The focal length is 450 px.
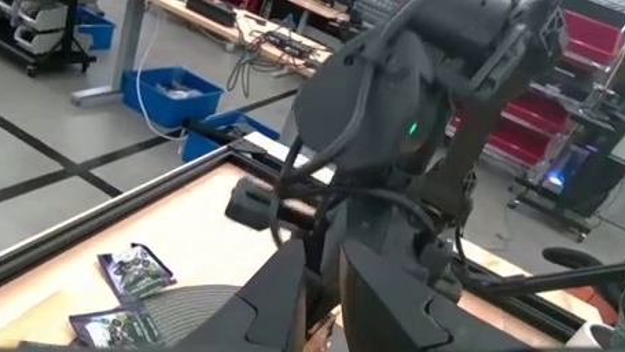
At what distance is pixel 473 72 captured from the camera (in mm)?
278

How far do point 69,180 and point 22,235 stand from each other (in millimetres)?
438

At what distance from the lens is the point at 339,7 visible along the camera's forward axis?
15.416 feet

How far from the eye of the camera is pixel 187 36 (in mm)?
4185

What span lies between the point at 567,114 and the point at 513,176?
2.279 ft

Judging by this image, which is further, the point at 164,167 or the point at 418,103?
the point at 164,167

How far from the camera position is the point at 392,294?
0.250ft

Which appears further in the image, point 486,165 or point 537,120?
point 486,165

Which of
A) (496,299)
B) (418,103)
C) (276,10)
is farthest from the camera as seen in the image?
(276,10)

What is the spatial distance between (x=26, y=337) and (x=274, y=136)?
7.775 feet

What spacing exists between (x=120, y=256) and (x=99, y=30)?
129.47 inches

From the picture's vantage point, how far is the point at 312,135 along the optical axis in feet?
0.783

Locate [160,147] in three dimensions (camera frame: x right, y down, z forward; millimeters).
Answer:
(-884, -163, 2528)

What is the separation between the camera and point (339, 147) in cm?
22.8

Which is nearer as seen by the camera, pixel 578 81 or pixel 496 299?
pixel 496 299

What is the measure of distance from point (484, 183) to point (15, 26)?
3784 millimetres

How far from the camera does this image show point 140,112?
2770mm

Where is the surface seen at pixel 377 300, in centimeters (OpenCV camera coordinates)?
(1.1, 2.1, 7.6)

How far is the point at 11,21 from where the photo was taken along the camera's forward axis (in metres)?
2.614

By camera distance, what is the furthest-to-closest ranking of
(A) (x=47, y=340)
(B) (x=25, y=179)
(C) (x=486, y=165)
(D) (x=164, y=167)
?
(C) (x=486, y=165), (D) (x=164, y=167), (B) (x=25, y=179), (A) (x=47, y=340)

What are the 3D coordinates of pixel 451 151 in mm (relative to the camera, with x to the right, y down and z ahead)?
(190, -33, 625)

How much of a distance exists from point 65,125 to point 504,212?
3.217 metres

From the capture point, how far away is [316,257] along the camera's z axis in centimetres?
31.4
